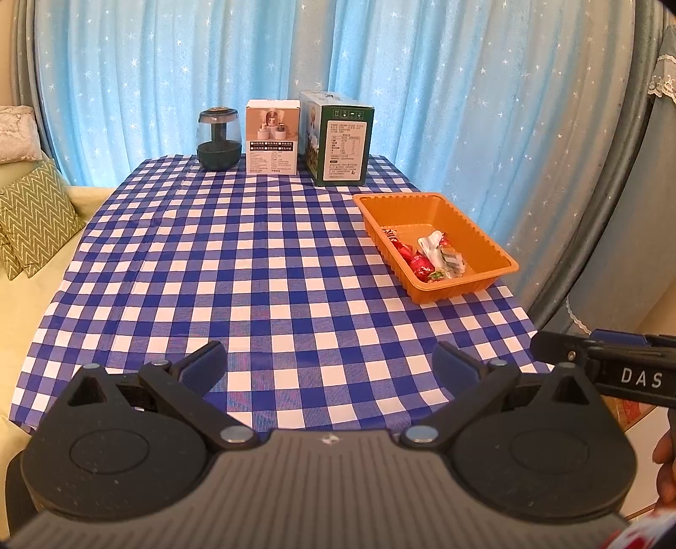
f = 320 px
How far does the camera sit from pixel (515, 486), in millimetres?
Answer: 39 millimetres
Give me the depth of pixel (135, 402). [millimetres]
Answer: 77 millimetres
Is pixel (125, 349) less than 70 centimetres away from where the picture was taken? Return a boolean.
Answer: true
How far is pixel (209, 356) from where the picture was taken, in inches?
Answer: 5 inches
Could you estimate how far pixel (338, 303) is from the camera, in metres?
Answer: 0.45 metres
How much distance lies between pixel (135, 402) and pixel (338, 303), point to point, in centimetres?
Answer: 38 centimetres
